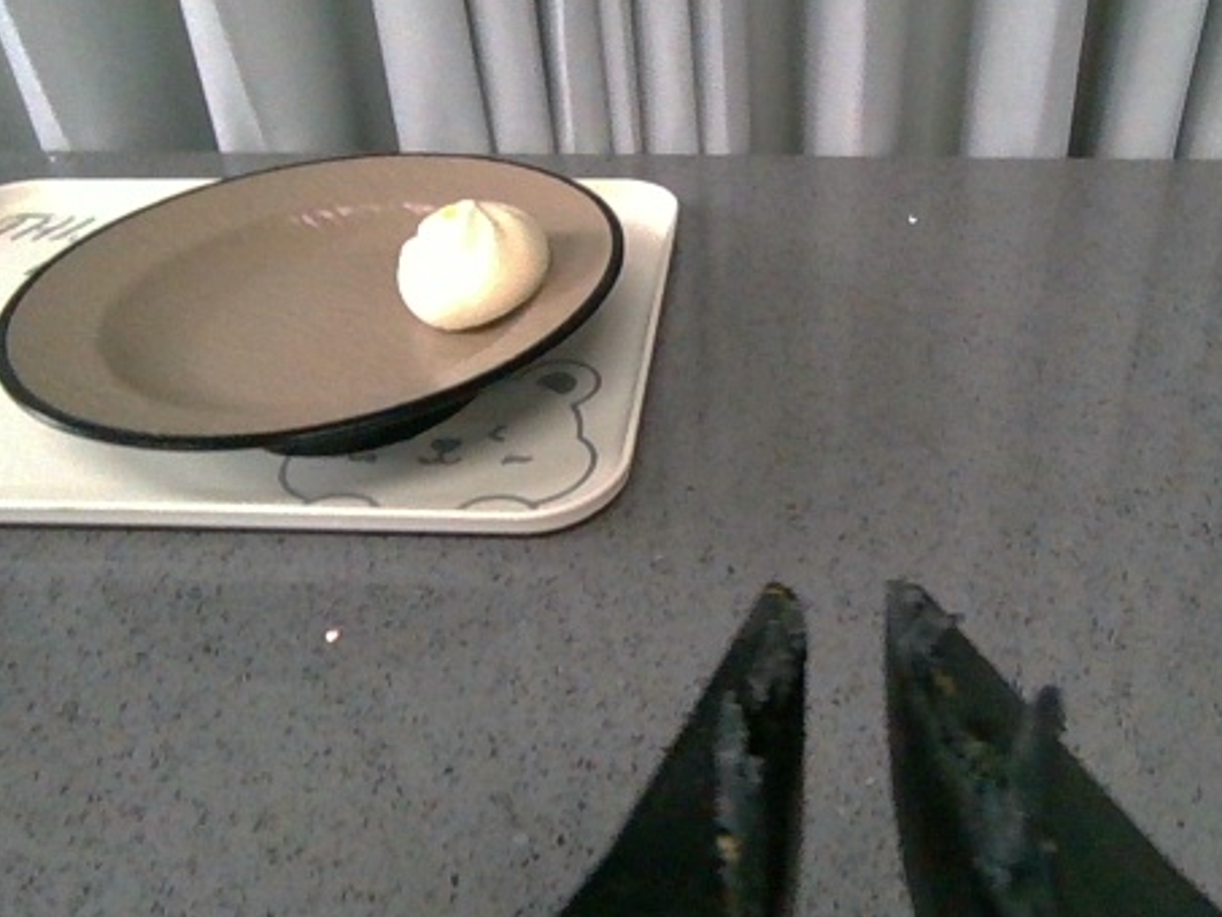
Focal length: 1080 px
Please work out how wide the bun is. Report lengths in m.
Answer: About 0.061 m.
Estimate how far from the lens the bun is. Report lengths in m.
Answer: About 0.407 m.
